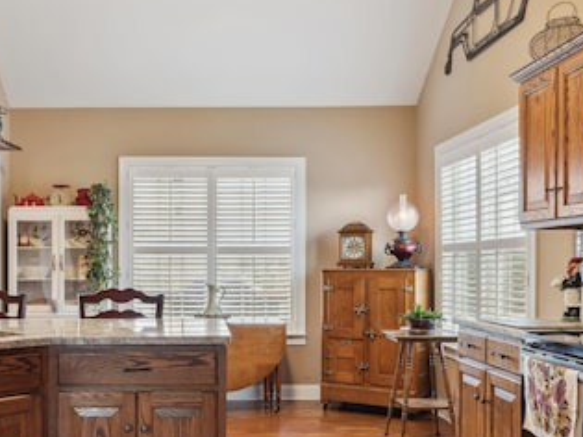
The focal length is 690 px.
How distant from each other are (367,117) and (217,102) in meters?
1.33

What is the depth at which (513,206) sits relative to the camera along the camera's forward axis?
14.5 feet

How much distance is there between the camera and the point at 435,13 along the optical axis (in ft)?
18.5

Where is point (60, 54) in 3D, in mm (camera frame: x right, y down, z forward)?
(-1908, -1352, 5536)

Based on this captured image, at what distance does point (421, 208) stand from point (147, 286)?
2470mm

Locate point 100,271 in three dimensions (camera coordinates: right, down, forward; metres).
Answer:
(-1.59, 0.44, 5.54)

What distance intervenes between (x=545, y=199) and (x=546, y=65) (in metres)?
0.61

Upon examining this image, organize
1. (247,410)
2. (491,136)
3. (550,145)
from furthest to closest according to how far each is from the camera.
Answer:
1. (247,410)
2. (491,136)
3. (550,145)

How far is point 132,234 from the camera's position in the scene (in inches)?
234

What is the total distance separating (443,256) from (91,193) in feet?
9.59

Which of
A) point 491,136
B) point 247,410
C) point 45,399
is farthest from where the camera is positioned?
point 247,410

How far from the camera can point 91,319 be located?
3.43 metres

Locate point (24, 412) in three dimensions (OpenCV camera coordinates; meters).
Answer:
(-0.99, 0.72, 2.40)

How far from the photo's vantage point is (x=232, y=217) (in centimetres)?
609

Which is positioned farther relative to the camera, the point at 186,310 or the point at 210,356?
the point at 186,310

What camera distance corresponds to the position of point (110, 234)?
5.70 metres

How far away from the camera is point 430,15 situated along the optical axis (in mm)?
5644

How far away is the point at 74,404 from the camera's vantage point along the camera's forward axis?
2508mm

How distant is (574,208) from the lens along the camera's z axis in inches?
125

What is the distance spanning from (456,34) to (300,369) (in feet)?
9.80

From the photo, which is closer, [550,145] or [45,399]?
[45,399]

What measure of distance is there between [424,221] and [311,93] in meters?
1.46

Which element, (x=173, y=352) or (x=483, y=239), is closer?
(x=173, y=352)
